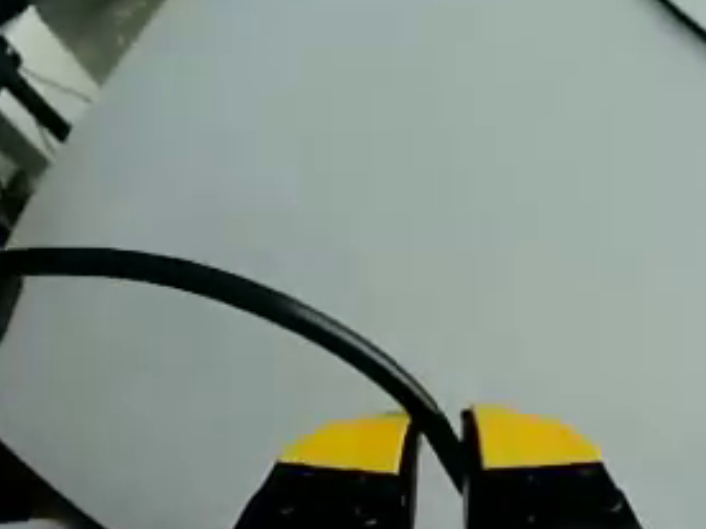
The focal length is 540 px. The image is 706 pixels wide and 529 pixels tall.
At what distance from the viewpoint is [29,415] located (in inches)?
15.76

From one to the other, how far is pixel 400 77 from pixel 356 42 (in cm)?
8.1

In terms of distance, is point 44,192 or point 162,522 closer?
point 162,522

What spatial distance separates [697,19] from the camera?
0.929 feet

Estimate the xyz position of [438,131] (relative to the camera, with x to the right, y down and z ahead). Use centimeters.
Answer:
(5.6, -8.6, 34.3)

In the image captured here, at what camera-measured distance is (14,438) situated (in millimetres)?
396

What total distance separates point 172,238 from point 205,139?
10.7 cm

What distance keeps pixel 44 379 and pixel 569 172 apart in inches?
17.28

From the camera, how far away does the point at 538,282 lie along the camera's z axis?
0.856ft

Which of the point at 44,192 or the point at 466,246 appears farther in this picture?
the point at 44,192

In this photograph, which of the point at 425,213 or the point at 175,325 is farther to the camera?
the point at 175,325

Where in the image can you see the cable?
(221, 277)

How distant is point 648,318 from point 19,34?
2112 mm

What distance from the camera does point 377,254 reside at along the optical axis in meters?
0.32

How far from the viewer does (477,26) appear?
15.02 inches

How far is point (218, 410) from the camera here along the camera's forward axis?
0.32 meters

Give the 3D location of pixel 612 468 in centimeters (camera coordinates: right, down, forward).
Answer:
(10.5, 9.2, 20.1)

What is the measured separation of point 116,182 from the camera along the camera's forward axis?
0.51 m
